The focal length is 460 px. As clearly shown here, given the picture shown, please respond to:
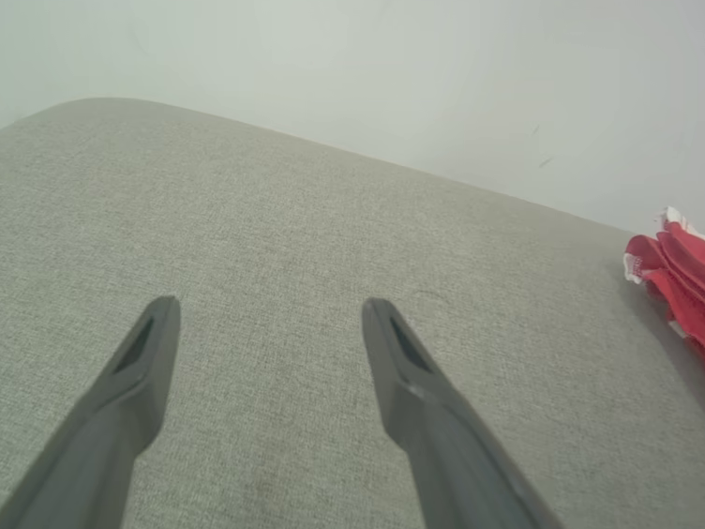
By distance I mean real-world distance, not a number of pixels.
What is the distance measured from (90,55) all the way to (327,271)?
56.7 centimetres

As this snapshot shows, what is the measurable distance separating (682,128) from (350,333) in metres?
0.619

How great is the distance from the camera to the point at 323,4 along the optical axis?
0.581 metres

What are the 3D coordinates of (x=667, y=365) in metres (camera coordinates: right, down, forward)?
(0.187, 0.061, 0.304)

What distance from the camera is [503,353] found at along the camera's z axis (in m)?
0.268

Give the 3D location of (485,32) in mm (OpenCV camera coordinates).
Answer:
(155, -278, 601)

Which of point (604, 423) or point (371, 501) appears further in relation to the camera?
point (604, 423)

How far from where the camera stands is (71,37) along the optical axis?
585 millimetres

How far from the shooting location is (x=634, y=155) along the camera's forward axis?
67.8cm

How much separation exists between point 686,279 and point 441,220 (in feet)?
0.518

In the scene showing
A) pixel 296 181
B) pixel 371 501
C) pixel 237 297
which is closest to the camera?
pixel 371 501

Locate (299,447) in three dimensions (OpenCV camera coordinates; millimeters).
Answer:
(-22, 78, 187)

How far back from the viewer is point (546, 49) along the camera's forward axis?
61.3cm

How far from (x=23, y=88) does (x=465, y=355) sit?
737 millimetres

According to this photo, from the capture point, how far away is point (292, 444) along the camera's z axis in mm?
188

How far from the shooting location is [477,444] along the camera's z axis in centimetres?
7.2

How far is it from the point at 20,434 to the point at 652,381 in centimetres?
32.9

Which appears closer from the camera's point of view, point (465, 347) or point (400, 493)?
point (400, 493)

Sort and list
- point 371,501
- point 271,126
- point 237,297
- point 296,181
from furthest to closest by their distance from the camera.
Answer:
point 271,126 > point 296,181 > point 237,297 > point 371,501

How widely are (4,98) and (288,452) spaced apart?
0.756 metres

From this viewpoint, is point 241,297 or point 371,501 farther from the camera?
point 241,297

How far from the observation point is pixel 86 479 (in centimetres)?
5.6

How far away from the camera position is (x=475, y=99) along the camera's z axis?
641 millimetres
